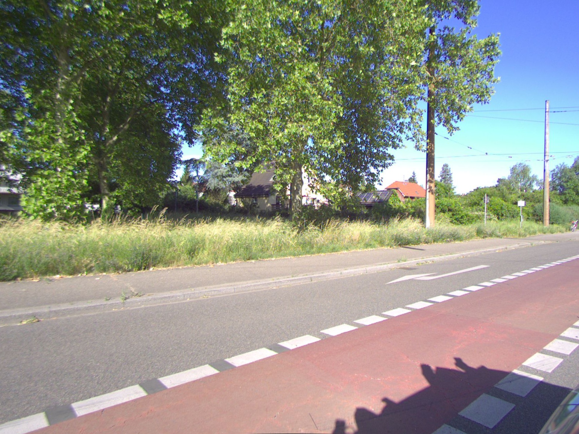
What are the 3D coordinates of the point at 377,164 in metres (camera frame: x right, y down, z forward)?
(4.12, -2.33, 16.57)

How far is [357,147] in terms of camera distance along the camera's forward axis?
18.0 m

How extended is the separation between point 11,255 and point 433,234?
14815 millimetres

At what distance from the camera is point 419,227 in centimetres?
1832

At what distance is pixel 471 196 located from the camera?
3993 cm

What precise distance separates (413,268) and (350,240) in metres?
3.48

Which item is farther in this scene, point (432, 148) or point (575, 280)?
point (432, 148)

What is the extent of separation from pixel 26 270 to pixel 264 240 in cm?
589

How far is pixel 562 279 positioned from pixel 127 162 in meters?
20.1

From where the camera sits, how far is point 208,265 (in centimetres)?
903

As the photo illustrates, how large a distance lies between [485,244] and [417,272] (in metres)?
8.92

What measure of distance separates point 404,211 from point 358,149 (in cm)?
1561

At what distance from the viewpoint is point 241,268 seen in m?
8.76

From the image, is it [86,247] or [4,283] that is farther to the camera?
[86,247]

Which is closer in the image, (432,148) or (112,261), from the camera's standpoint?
(112,261)

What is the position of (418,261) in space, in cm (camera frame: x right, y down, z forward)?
(401, 132, 1112)

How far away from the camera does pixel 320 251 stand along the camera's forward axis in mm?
11769

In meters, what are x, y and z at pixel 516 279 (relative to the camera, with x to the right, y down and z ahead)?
(5.22, 1.39, 8.19)

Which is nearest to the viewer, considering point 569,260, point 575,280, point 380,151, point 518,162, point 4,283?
point 4,283

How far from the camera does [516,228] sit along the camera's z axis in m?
24.5

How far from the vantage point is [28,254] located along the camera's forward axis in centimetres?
715

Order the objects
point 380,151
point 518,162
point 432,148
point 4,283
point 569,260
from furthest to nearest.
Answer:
point 518,162 > point 432,148 > point 380,151 > point 569,260 > point 4,283

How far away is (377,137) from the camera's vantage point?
57.5ft
